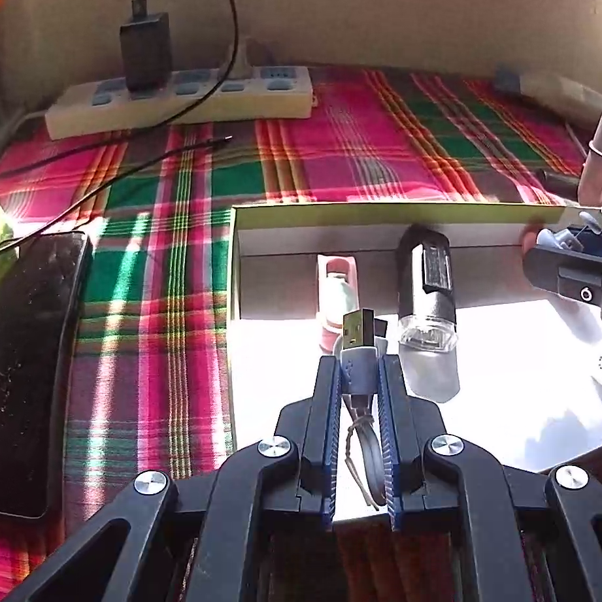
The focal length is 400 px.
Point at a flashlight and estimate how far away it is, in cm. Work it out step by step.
Location: (424, 258)
Opposite edges: (399, 290), (452, 288)
Size in pixels = √((452 − 399)² + (290 − 288)²) = 53 px
Real size ≈ 2.6 cm
Depth = focal length × real size / size in pixels = 400 × 2.6 / 53 = 19.6 cm
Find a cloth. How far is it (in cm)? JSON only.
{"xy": [351, 597], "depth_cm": 11.1}
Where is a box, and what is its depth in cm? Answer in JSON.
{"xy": [522, 387], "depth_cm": 18.2}
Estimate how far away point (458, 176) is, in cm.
30.4
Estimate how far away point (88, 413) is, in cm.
14.2
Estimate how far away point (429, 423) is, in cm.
8.8
